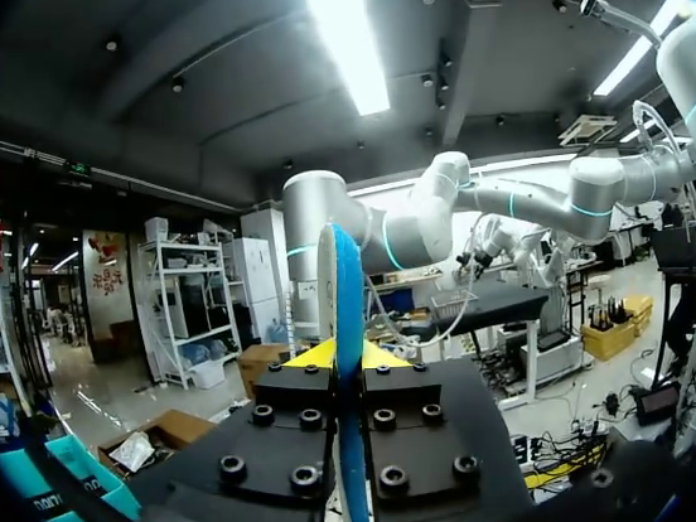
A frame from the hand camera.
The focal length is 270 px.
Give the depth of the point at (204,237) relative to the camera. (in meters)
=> 3.489 m
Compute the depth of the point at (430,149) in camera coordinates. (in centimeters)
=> 443.8 cm
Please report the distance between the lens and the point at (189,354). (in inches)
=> 107.8 in
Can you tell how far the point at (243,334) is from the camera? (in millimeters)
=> 3922 mm
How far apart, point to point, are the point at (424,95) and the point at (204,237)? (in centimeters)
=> 381.8 cm
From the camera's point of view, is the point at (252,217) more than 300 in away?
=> no
